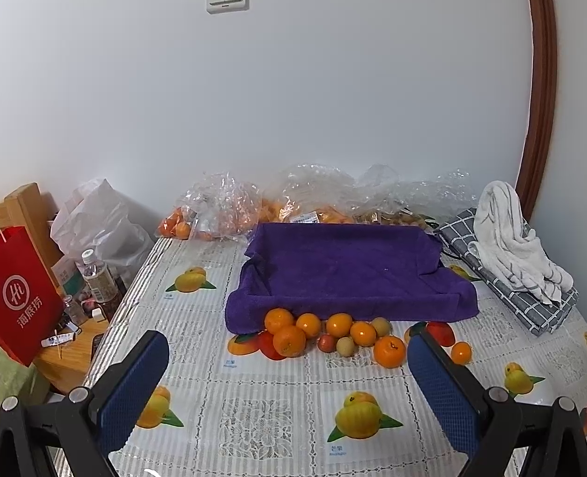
Which is closest to the camera between the spot at pixel column 433, row 449 and the spot at pixel column 95, row 306?
Answer: The spot at pixel column 433, row 449 is closer.
What is the distance between the camera and the spot at pixel column 353, row 58?
Answer: The depth is 52 centimeters.
What's the length of the vector from the spot at pixel column 311, row 80 to the spot at pixel column 433, row 449?
Answer: Roughly 66 centimeters.
please estimate depth for the spot at pixel column 330, row 240
Answer: About 56 centimeters.
